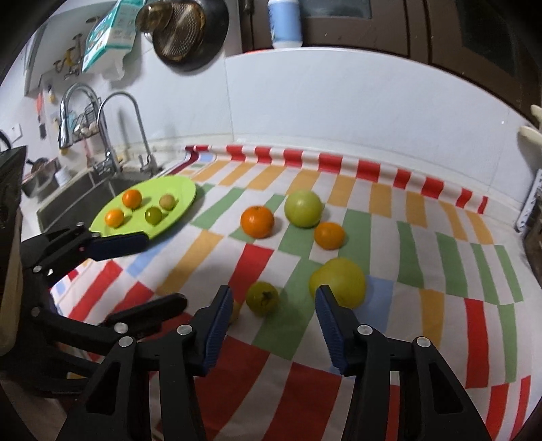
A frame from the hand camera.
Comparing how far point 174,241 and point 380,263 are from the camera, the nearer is point 380,263.
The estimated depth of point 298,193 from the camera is 26 cm.
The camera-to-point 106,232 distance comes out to 27 cm.
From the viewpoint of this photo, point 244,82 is 35 cm away.
